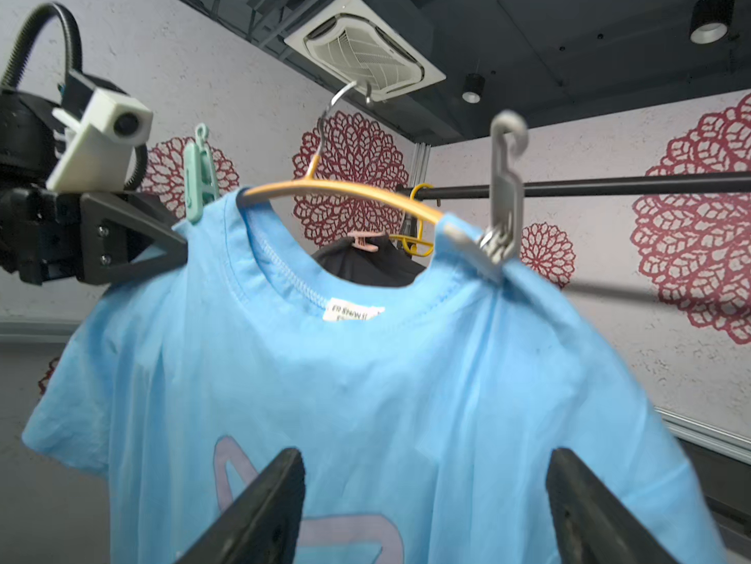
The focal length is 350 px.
how much do we translate the arm in the plane perpendicular to the gripper's axis to target the mint-green clothespin
Options: 6.9 inches to the left / 1.5 inches down | 6.9 inches to the left / 1.5 inches up | 6.9 inches to the right / 1.5 inches down | 6.9 inches to the right / 1.5 inches up
6.9 inches to the left / 1.5 inches up
How far forward must the end effector still travel before its fingertips draw level with the mint-green clothespin?
Options: 3.8 inches | 1.8 inches | 8.0 inches
8.0 inches
